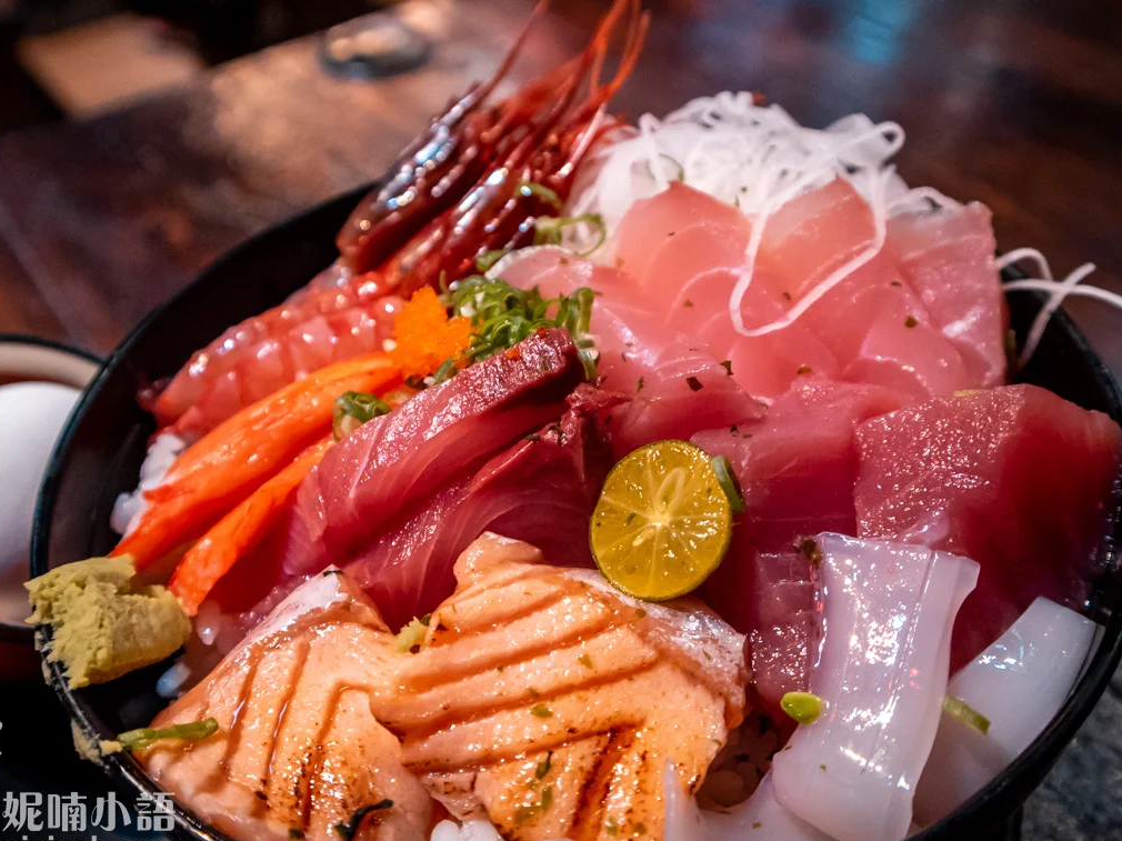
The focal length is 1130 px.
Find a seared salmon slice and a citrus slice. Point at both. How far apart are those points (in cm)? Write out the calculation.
Seared salmon slice: at (563, 700), depth ≈ 15.6 cm
Citrus slice: at (661, 521), depth ≈ 16.5 cm
Offset across the image ≈ 2.8 cm
Depth offset = 16.5 - 15.6 = 0.9 cm
Total distance = sqrt(offset across the image^2 + depth offset^2) = sqrt(2.8^2 + 0.9^2) = 2.9 cm
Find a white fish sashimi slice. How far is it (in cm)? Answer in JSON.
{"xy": [873, 689], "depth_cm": 15.3}
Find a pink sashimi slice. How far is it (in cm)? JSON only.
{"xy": [426, 446], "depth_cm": 17.8}
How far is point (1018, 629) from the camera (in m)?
0.161
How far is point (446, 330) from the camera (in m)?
0.208
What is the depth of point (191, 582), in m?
0.190
